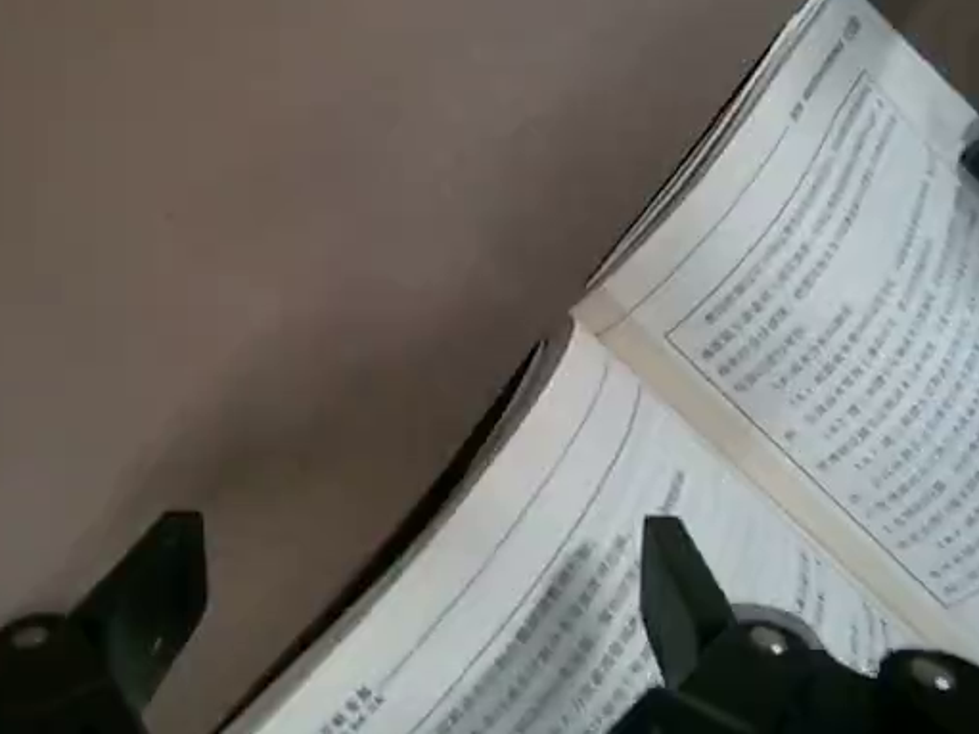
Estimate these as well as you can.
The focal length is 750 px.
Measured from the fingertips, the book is 12.3 cm away.
